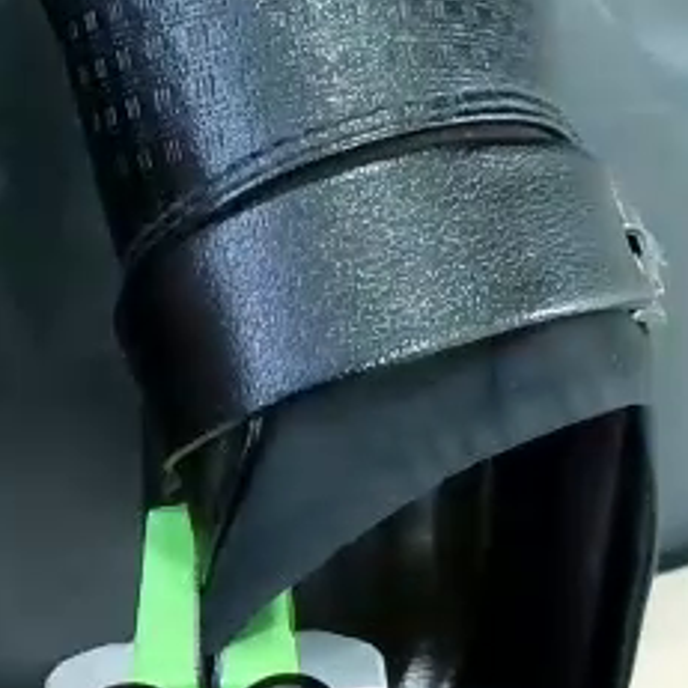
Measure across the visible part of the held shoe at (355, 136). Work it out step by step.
Real span ≈ 5.6 cm
Edge pixels: (103, 199), (551, 88)
Apparent span = √((551 - 103)² + (199 - 88)²) = 462 px
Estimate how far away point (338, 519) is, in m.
0.11
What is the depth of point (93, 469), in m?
0.25
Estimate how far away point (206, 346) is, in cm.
11.8
